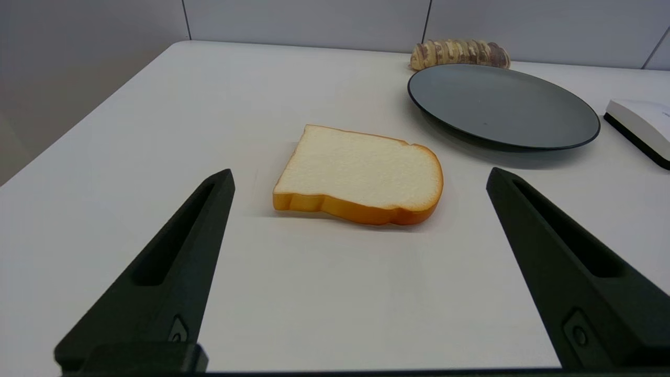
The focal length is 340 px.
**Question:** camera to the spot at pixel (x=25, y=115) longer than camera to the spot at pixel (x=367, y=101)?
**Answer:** yes

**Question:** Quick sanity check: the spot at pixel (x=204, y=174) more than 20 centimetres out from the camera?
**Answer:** yes

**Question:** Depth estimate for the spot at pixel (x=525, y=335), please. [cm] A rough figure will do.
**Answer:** 21

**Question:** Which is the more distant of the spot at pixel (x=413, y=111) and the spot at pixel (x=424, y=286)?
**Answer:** spot at pixel (x=413, y=111)

